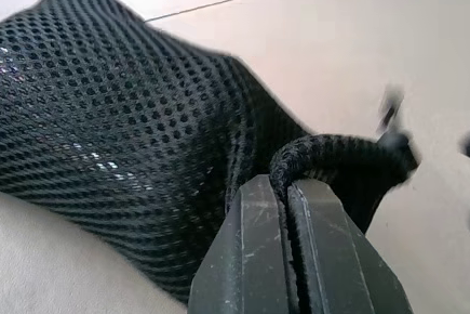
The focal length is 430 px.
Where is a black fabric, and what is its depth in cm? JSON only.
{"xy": [131, 130], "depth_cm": 12.5}
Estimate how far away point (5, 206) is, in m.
0.15
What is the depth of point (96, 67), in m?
0.14
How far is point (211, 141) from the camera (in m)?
0.12
